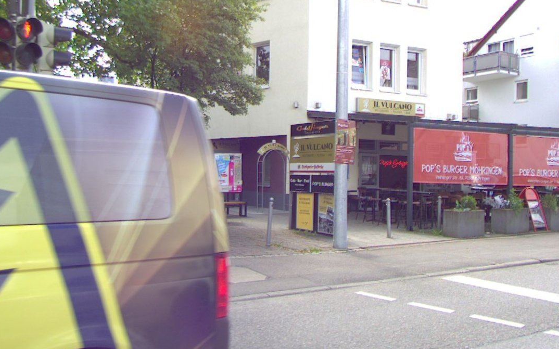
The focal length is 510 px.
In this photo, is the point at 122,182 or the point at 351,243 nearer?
the point at 122,182

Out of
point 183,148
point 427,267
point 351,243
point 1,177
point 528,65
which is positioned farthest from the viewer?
point 528,65

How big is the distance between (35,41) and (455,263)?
7.10m

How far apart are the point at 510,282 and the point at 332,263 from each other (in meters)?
2.46

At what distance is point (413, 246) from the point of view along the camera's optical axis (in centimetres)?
1030

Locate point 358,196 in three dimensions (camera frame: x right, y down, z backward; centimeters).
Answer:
(269, 75, -1859)

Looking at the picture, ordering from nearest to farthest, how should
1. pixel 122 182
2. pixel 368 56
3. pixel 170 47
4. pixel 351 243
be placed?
pixel 122 182 < pixel 351 243 < pixel 170 47 < pixel 368 56

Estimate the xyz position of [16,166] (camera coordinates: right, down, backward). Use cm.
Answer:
(-109, -3, -200)

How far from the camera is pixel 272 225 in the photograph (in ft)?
9.18

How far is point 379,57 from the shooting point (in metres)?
19.9

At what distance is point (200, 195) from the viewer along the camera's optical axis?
2540 mm

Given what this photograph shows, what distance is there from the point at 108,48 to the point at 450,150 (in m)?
9.28

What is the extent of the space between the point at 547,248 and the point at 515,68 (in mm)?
25632

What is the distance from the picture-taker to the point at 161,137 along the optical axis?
246 cm

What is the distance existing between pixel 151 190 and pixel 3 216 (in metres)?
0.67

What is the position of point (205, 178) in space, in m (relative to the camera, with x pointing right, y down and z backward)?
(-0.38, 0.02, -2.57)

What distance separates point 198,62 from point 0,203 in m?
11.8

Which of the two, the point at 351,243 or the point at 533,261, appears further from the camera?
the point at 351,243

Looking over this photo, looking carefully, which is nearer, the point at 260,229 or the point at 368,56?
the point at 260,229

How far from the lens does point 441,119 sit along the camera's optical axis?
674 inches

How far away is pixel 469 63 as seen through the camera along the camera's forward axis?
33.8 metres

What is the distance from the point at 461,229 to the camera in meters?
12.7

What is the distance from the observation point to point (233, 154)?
2.71m
